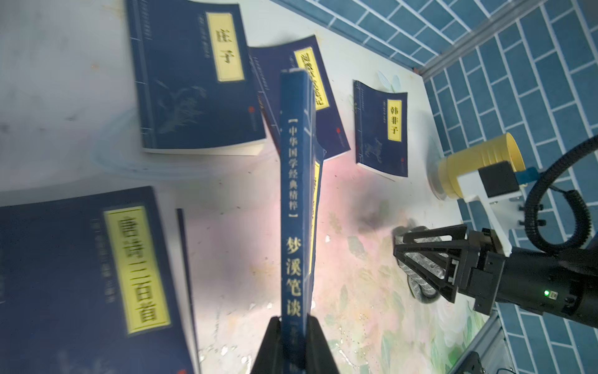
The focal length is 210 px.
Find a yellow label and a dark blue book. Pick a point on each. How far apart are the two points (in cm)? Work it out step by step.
Yellow label: pixel (144, 300), depth ~ 16.5 cm
Dark blue book: pixel (297, 53), depth ~ 33.1 cm
Offset in the image plane ~ 31.6 cm
Depth offset = 33.1 - 16.5 = 16.6 cm
Total distance = sqrt(offset in the image plane**2 + depth offset**2) = sqrt(31.6**2 + 16.6**2) = 35.7 cm
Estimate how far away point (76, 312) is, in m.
0.156
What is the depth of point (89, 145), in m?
0.195
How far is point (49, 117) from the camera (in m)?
0.184
